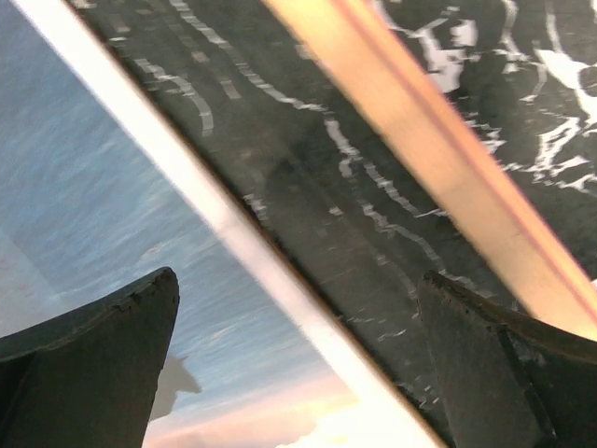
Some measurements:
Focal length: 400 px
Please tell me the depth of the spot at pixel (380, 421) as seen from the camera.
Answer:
Around 8.5 inches
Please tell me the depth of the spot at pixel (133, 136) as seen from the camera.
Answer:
Around 7.0 inches
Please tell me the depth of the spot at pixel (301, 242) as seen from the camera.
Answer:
Around 7.1 inches
